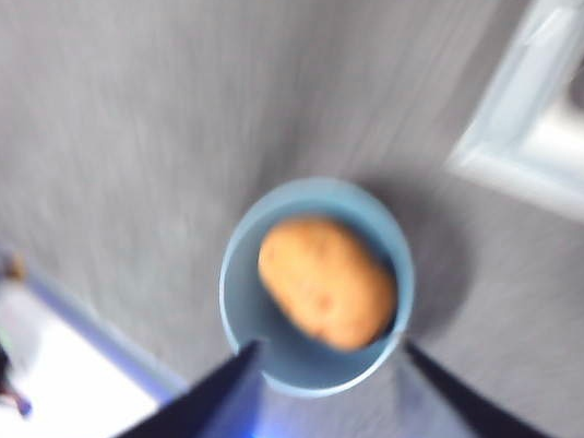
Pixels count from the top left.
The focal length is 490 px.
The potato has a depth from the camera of 270 mm.
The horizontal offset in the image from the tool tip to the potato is 2 mm to the left.
